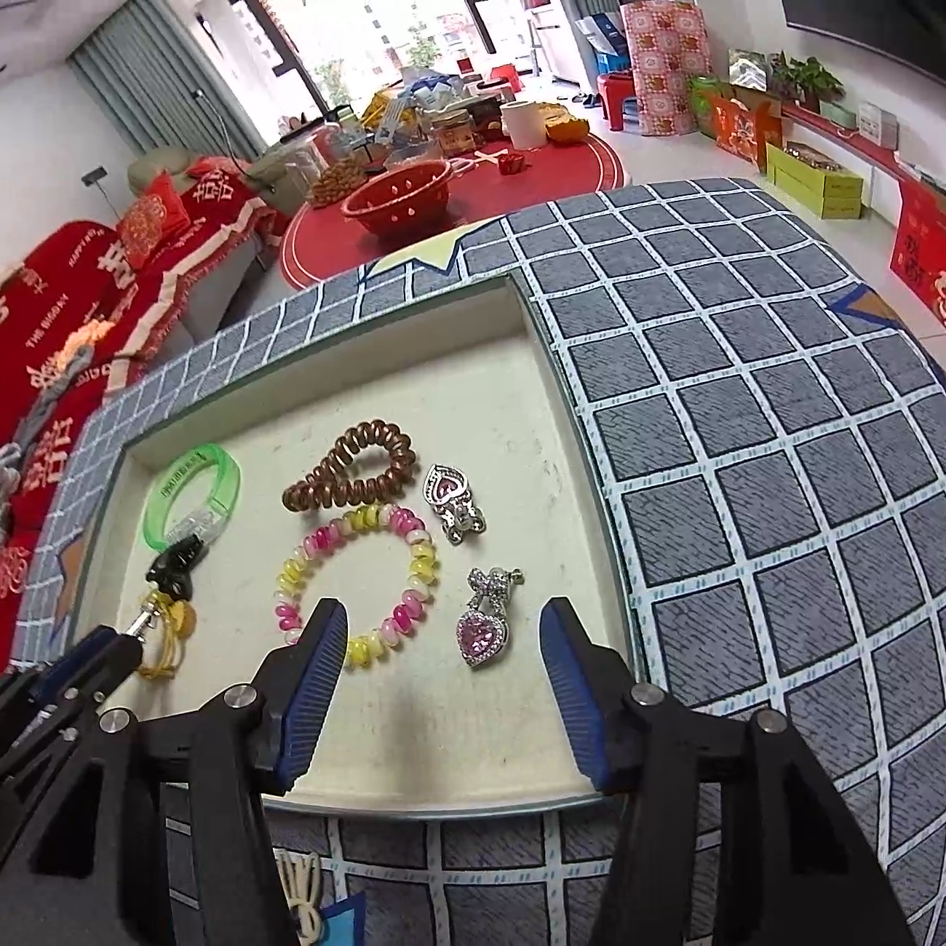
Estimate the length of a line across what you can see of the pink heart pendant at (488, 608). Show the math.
Real size ≈ 3.5 cm
Edges: (474, 669), (498, 567)
Size in pixels = √((498 - 474)² + (669 - 567)²) = 105 px
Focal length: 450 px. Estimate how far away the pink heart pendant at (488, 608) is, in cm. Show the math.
Distance from the camera = focal length × real size / size in pixels = 450 × 3.5 / 105 = 15.0 cm
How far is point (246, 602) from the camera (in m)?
0.194
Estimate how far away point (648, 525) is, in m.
0.149
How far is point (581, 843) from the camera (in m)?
0.103
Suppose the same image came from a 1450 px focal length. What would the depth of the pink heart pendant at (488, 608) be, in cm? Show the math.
Distance from the camera = focal length × real size / size in pixels = 1450 × 3.5 / 105 = 48.3 cm
